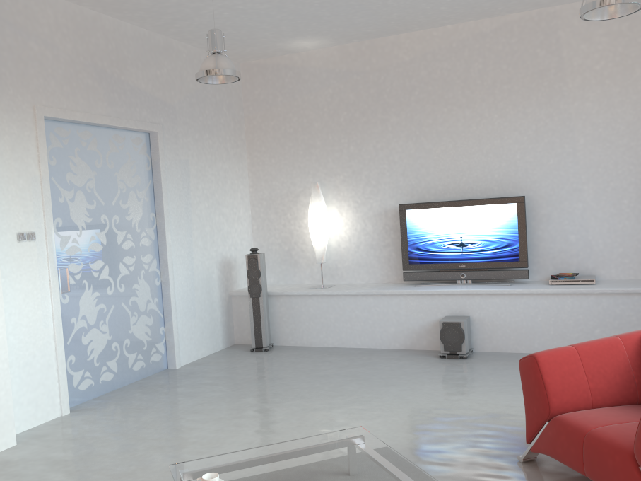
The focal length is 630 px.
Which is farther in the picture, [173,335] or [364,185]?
[364,185]

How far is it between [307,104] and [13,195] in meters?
3.82

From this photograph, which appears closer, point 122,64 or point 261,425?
point 261,425

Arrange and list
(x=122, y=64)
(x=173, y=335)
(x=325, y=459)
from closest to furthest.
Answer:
(x=325, y=459), (x=122, y=64), (x=173, y=335)

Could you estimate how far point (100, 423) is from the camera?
4.93 meters

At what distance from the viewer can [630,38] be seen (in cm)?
621

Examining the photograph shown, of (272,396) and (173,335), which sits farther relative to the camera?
(173,335)

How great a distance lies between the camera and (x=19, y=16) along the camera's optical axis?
197 inches

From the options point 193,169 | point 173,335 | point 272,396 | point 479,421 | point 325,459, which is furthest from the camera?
point 193,169

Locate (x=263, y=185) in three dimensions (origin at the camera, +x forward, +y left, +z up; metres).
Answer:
(8.02, 0.72, 0.70)

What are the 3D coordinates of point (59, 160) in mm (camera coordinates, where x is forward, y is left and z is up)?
(5409, 2248, 690)

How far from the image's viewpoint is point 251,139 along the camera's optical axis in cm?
804

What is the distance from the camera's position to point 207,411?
5.05 m

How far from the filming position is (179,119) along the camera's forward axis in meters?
6.82

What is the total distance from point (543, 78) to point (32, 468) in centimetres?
583

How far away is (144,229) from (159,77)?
1599 millimetres

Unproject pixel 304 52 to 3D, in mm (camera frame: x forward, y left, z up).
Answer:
(7659, 189, 2289)

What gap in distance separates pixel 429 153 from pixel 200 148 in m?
2.61

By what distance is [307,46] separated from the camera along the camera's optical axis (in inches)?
292

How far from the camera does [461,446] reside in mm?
3965

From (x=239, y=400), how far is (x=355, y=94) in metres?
3.91

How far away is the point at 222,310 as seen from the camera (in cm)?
744

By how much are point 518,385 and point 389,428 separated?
142cm
